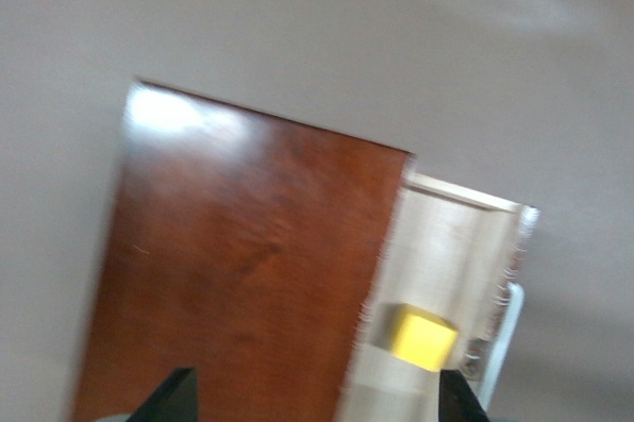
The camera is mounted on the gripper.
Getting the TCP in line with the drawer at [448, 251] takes 12.6 cm to the right and 1.8 cm up.
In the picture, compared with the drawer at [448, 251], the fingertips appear lower.
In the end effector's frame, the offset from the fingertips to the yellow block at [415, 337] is 8.6 cm to the right, 7.1 cm down and 27.2 cm forward.
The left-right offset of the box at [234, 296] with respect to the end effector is 9.2 cm to the left.
